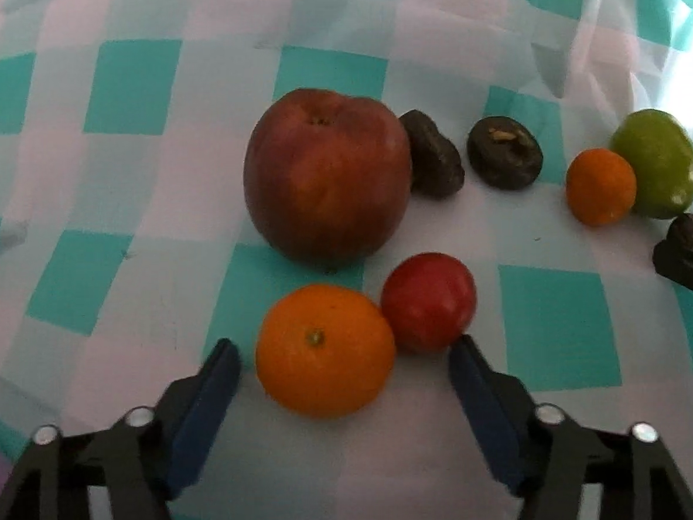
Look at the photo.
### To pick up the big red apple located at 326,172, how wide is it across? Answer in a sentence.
I'd estimate 5.8 cm.

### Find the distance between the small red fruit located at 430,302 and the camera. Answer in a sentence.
I'd estimate 10.2 cm.

